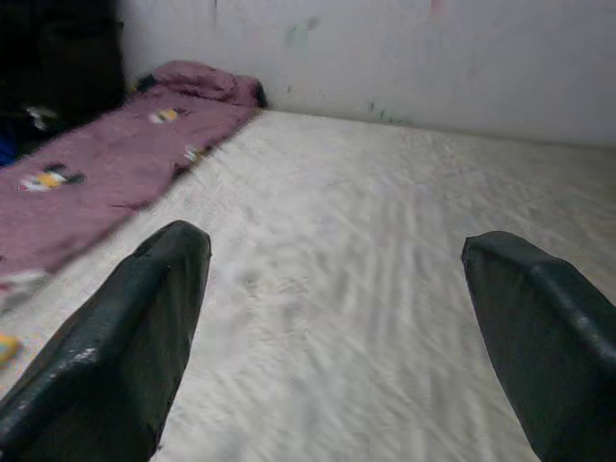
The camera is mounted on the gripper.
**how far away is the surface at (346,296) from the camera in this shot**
640 millimeters.

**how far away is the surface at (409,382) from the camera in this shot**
513 millimeters.

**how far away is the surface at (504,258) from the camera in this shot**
84 millimeters.

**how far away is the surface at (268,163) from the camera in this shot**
1060 millimeters.

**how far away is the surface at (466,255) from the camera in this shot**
107 millimeters.

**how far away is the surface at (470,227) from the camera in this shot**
843 millimeters.

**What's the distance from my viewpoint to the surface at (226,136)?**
1186 millimeters.

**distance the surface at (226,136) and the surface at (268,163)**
213 millimeters.

